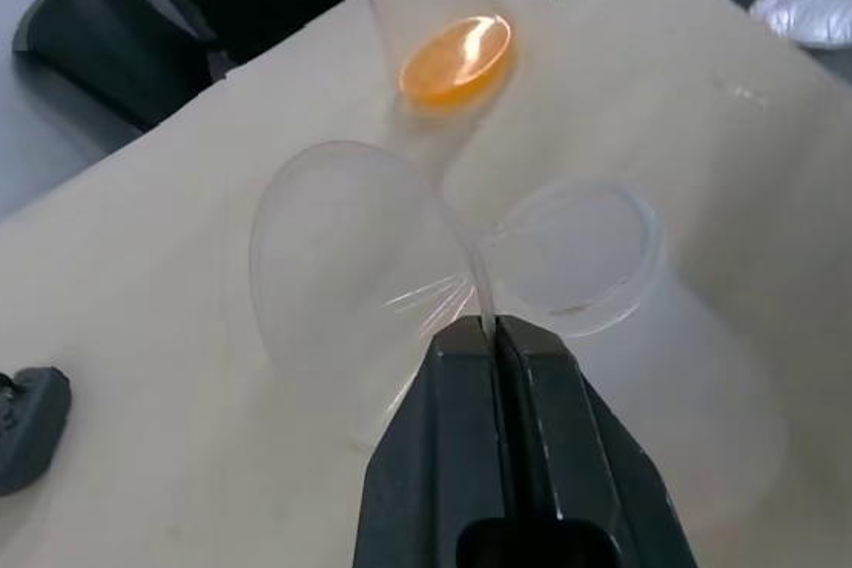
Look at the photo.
Based on the photo, the length of the orange liquid is estimated at 0.094 m.
Measured from the camera, the orange liquid is 0.458 m away.
